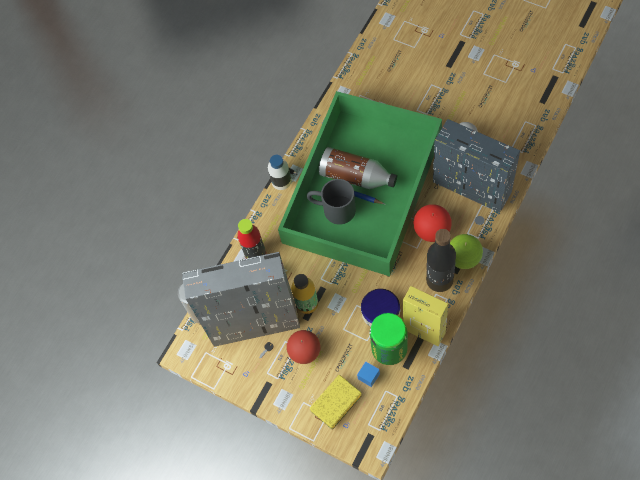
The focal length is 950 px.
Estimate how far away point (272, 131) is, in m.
3.34
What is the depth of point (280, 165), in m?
2.15
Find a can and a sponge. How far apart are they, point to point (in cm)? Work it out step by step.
Can: pixel (379, 304), depth ≈ 205.6 cm
Sponge: pixel (335, 401), depth ≈ 198.6 cm
Difference in the image plane ≈ 22.0 cm
Depth difference = 205.6 - 198.6 = 7.0 cm
Distance = sqrt(difference in the image plane^2 + depth difference^2) = sqrt(22.0^2 + 7.0^2) = 23.1 cm
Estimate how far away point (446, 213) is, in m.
2.10
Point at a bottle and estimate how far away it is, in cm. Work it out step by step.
Pixel: (355, 169)
Edge pixels: (321, 160), (395, 181)
Apparent span = sqrt((395 - 321)^2 + (181 - 160)^2) = 77 px
Real span ≈ 17.6 cm
Distance from the camera = focal length * real span / apparent span = 950 * 17.6 / 77 = 217.1 cm
